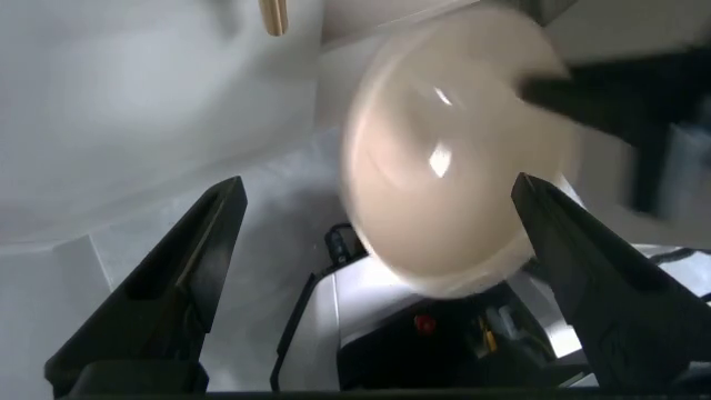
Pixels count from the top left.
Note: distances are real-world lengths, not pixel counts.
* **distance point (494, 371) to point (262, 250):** 44.0 cm
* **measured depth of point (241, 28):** 20.3 cm
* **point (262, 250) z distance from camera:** 68.6 cm
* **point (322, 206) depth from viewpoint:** 70.3 cm
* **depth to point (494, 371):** 45.0 cm
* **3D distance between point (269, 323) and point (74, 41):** 61.8 cm
